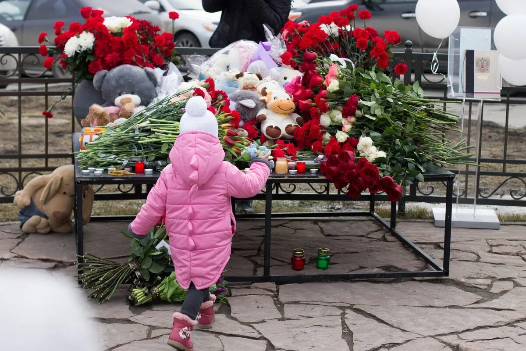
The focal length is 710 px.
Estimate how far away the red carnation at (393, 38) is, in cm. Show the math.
Edge pixels: (384, 37), (401, 37)
Actual span ≈ 12.5 cm
Apparent span = 401 − 384 = 17 px
Distance = focal length × actual span ÷ apparent span = 710 × 12.5 ÷ 17 = 522.1 cm
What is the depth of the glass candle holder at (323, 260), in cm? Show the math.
Edge pixels: (324, 247), (322, 269)
Actual span ≈ 15.1 cm
Apparent span = √((324 − 322)² + (269 − 247)²) = 22 px
Distance = focal length × actual span ÷ apparent span = 710 × 15.1 ÷ 22 = 487.3 cm
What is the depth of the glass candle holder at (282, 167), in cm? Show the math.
Edge pixels: (281, 157), (281, 174)
Actual span ≈ 11.0 cm
Apparent span = 174 − 157 = 17 px
Distance = focal length × actual span ÷ apparent span = 710 × 11.0 ÷ 17 = 459.4 cm
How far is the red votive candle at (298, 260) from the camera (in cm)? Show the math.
Edge pixels: (298, 248), (298, 270)
Actual span ≈ 15.2 cm
Apparent span = 270 − 248 = 22 px
Distance = focal length × actual span ÷ apparent span = 710 × 15.2 ÷ 22 = 490.5 cm
